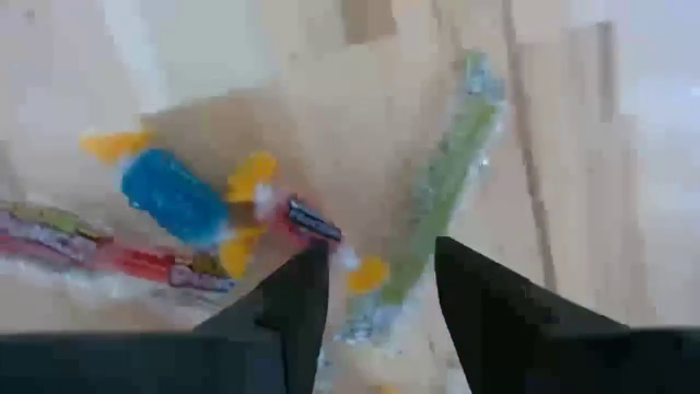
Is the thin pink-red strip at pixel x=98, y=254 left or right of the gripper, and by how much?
7.1 centimeters to the left, roughly.
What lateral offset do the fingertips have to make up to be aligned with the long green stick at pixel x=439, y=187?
About 1.4 centimeters to the right, I think.
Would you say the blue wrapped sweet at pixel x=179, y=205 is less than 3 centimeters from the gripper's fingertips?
No
